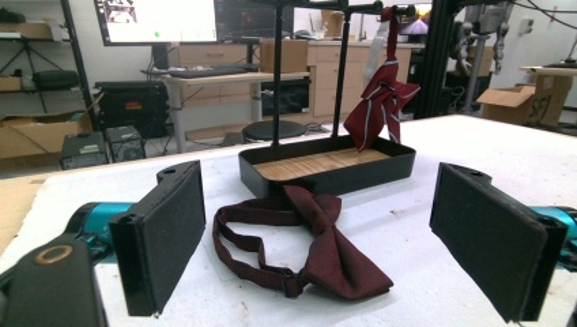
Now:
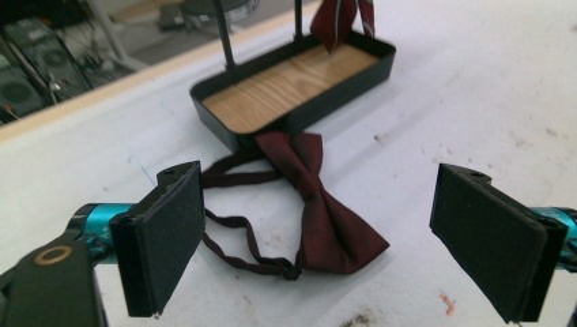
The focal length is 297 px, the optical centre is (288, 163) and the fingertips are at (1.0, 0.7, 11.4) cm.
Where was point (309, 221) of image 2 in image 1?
[317, 245]
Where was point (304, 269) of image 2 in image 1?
[305, 288]
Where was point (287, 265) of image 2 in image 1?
[289, 273]
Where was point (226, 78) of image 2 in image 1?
[269, 153]
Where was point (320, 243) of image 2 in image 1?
[324, 262]
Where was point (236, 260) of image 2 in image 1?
[241, 265]
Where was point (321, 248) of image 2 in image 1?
[325, 266]
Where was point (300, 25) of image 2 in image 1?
[336, 128]
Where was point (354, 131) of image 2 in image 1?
[372, 205]
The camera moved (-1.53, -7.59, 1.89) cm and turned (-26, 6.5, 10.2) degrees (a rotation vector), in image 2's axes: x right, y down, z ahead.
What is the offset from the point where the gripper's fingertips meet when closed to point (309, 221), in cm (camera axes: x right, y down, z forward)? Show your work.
Same point in image 1: (317, 245)
Lens distortion: small
Corrected for the turn = (317, 245) rotated by (26, -6.5, -10.2) degrees = (284, 105)
Parallax in y = 105 − 221 = -116 px
Pixels from centre = 105 − 163 = -58 px
Depth = (focal length × move down − pixels from centre × move ahead) / parallax = (297 × (-7.59) − (-58) × 1.89) / (-116) = (-2254.23 − (-109.62)) / (-116) = -2144.61 / (-116) = 18.5 cm
Right of the camera = (x − centre x) × depth / focal length = (309 − 288) × 18.5 / 297 = 1.3 cm
Down from the camera = (y − centre y) × depth / focal length = (221 − 163) × 18.5 / 297 = 3.6 cm
From the fingertips = (right, down, depth) − fingertips = (1.3, 3.6, 18.5) − (1.0, 0.7, 11.4) = (0.3, 2.9, 7.1) cm
Would closing now pinch that exact spot? no
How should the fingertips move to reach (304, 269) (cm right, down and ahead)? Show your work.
Same point in image 1: (305, 288)
Lens distortion: small
Corrected for the turn = (305, 288) rotated by (26, -6.5, -10.2) degrees = (279, 145)
Parallax in y = 145 − 269 = -124 px
Pixels from centre = 145 − 163 = -18 px
Depth = (focal length × move down − pixels from centre × move ahead) / parallax = (297 × (-7.59) − (-18) × 1.89) / (-124) = (-2254.23 − (-34.02)) / (-124) = -2220.21 / (-124) = 17.9 cm
Right of the camera = (x − centre x) × depth / focal length = (304 − 288) × 17.9 / 297 = 1.0 cm
Down from the camera = (y − centre y) × depth / focal length = (269 − 163) × 17.9 / 297 = 6.4 cm
From the fingertips = (right, down, depth) − fingertips = (1.0, 6.4, 17.9) − (1.0, 0.7, 11.4) = (0.0, 5.7, 6.5) cm
Would closing now pinch that exact spot? no
